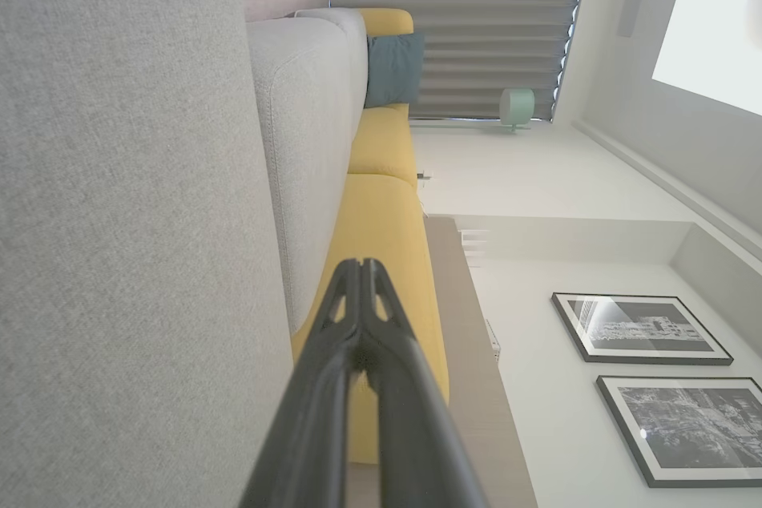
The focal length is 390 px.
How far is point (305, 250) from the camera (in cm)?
75.9
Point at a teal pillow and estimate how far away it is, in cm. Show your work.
Position in the image: (395, 50)
Opposite edges: (393, 102), (396, 35)
Span in pixels = √((396 − 393)² + (102 − 35)²) = 67 px
True span ≈ 42.5 cm
Distance = focal length × true span ÷ span in pixels = 390 × 42.5 ÷ 67 = 247.4 cm
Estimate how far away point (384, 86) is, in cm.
264.8
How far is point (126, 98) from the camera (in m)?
0.184
